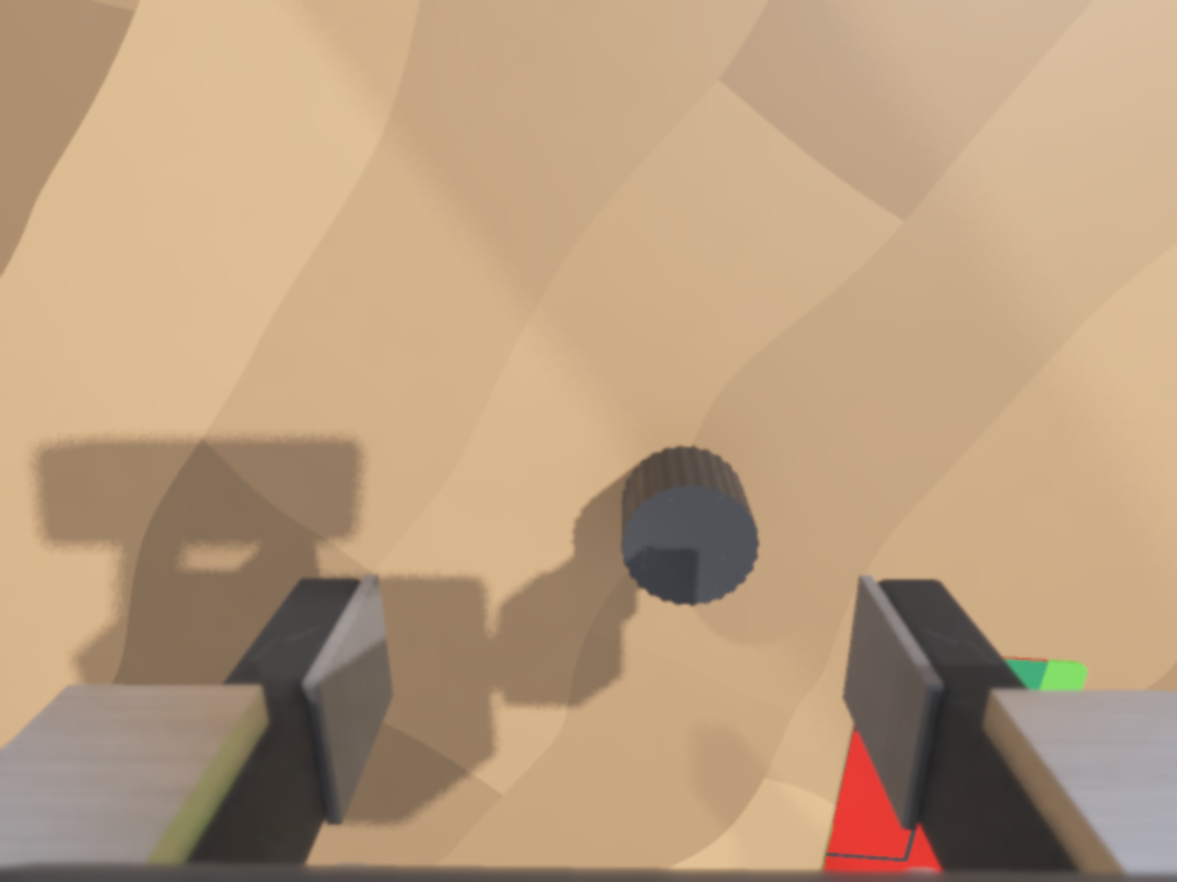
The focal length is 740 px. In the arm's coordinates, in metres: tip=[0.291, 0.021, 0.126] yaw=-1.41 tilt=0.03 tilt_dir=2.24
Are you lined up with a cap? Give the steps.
Cap: pixel (686, 526)
Where the gripper would land: (620, 448)
Gap right in the picture ≈ 0.014 m
Gap up in the picture ≈ -0.008 m
Picture right, in the arm's axes = (cos(yaw), sin(yaw)) = (cos(-1.41), sin(-1.41)) = (0.160, -0.987)
Picture up, in the arm's axes = (-sin(yaw), cos(yaw)) = (0.987, 0.160)
Move = gap right · picture right + gap up · picture up = 0.014 · (0.160, -0.987) + (-0.008) · (0.987, 0.160) = (-0.006, -0.015) m
New position = tip + move = (0.291, 0.021) + (-0.006, -0.015) = (0.285, 0.006) m
Distance to move = √((-0.006)² + (-0.015)²) = 0.016 m
Lined up (within 0.02 m)? 0.016 < 0.02, so yes
